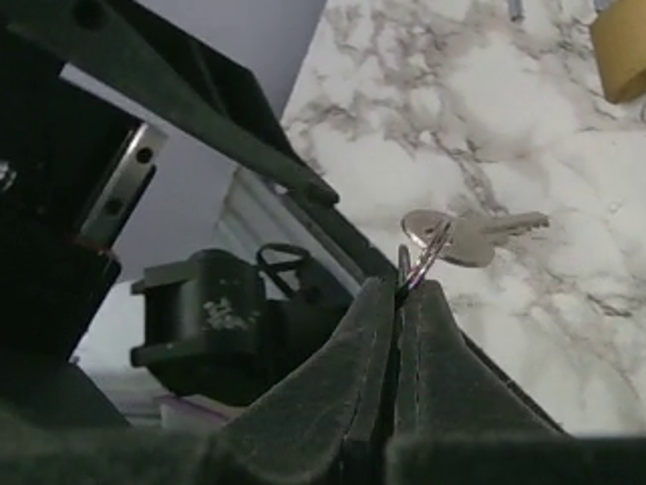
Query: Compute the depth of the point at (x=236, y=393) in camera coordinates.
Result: Its depth is about 514 millimeters.
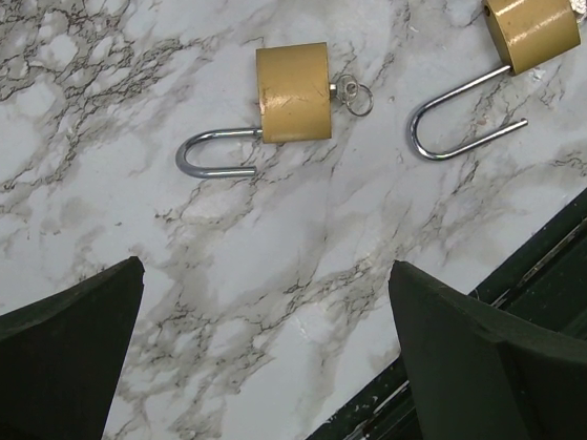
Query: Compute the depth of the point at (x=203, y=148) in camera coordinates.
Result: Its depth is about 317 millimeters.
